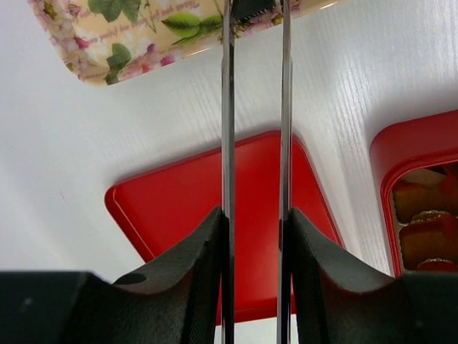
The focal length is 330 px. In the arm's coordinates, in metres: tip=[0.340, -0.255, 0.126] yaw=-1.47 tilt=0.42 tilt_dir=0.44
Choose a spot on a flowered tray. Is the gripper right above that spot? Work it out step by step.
Flowered tray: pixel (118, 24)
Where the gripper would land: (278, 132)
Offset right in the picture: about -0.109 m
Offset up in the picture: about 0.070 m
Picture right, in the arm's axes = (cos(yaw), sin(yaw)) = (cos(-1.47), sin(-1.47)) = (0.101, -0.995)
Picture up, in the arm's axes = (-sin(yaw), cos(yaw)) = (0.995, 0.101)
Move = offset right * picture right + offset up * picture up = -0.109 * (0.101, -0.995) + 0.070 * (0.995, 0.101) = (0.059, 0.116) m
New position = tip + move = (0.340, -0.255) + (0.059, 0.116) = (0.399, -0.139) m
Length of the move = sqrt(0.059^2 + 0.116^2) = 0.130 m
Lined up (within 0.02 m)? 0.130 >= 0.02, so no
